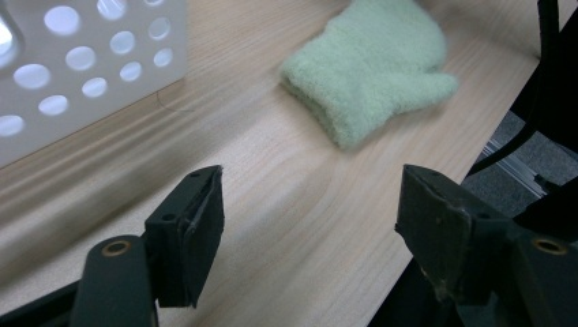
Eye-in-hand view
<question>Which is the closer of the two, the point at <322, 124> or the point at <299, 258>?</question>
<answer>The point at <299, 258>.</answer>
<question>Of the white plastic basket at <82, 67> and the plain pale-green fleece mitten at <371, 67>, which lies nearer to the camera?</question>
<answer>The white plastic basket.</answer>
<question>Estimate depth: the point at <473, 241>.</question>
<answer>6.3 cm.</answer>
